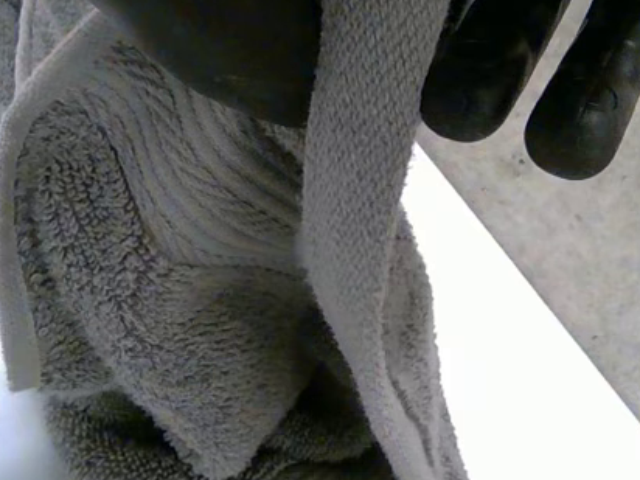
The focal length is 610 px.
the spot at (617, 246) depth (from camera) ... 0.585 m.
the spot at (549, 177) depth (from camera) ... 0.609 m.
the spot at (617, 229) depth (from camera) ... 0.582 m.
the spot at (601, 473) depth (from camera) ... 0.493 m.
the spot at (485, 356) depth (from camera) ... 0.491 m.
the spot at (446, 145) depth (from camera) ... 0.665 m.
